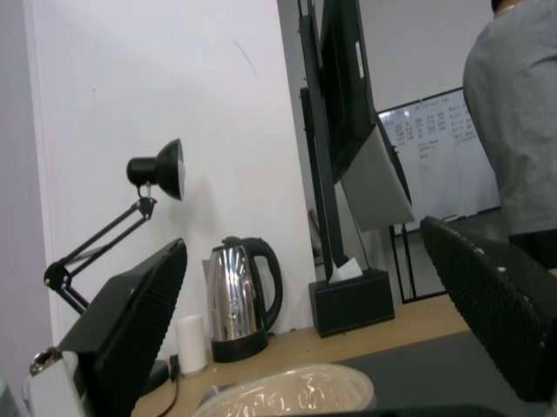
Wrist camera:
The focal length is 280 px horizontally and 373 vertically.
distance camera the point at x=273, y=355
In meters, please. 0.69 m
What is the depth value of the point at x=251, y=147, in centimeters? 87 cm
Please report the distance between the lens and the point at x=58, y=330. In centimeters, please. 90 cm
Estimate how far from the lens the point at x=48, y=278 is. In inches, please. 24 in
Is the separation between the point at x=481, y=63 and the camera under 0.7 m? no
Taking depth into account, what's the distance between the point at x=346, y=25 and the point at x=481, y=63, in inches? 28 in
